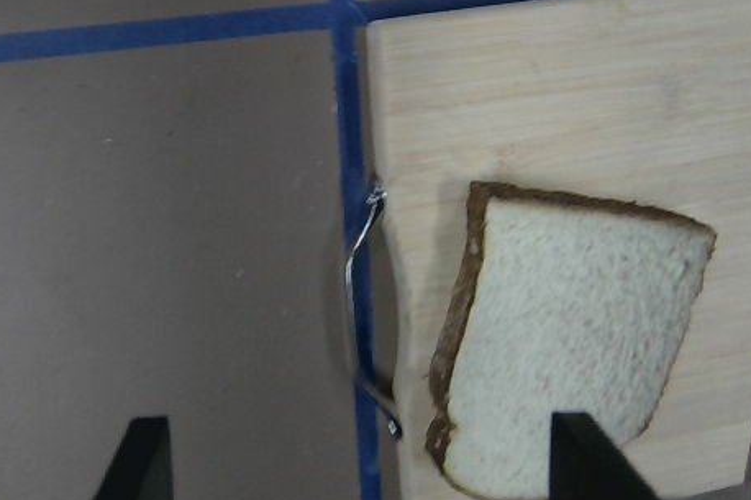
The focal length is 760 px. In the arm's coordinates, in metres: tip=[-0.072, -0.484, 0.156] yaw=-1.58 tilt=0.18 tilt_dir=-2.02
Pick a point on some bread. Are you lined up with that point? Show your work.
Bread: at (576, 290)
Going straight down, the gripper lands at: (269, 242)
Error right in the picture ≈ 0.122 m
Error up in the picture ≈ -0.022 m
Picture right, in the arm's axes = (cos(yaw), sin(yaw)) = (cos(-1.58), sin(-1.58)) = (-0.009, -1.000)
Picture up, in the arm's axes = (-sin(yaw), cos(yaw)) = (1.000, -0.009)
Move = error right × picture right + error up × picture up = 0.122 × (-0.009, -1.000) + (-0.022) × (1.000, -0.009) = (-0.023, -0.122) m
Goal = tip + move = (-0.072, -0.484) + (-0.023, -0.122) = (-0.095, -0.606) m
Distance to move = √((-0.023)² + (-0.122)²) = 0.124 m
Lined up (within 0.02 m)? 0.124 ≥ 0.02, so no
